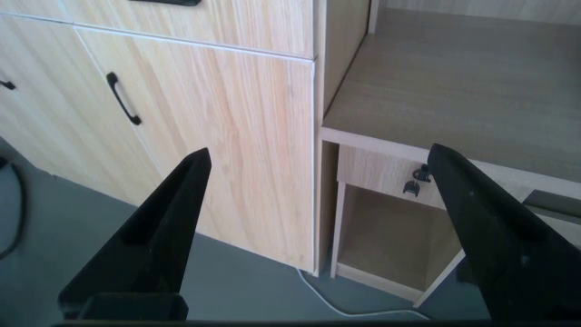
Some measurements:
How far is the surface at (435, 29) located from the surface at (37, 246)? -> 166 cm
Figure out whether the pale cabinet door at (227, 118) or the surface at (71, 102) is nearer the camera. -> The pale cabinet door at (227, 118)
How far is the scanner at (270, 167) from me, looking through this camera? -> I don't see the scanner anywhere in the frame.
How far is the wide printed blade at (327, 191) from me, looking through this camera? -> I can't spot any wide printed blade.
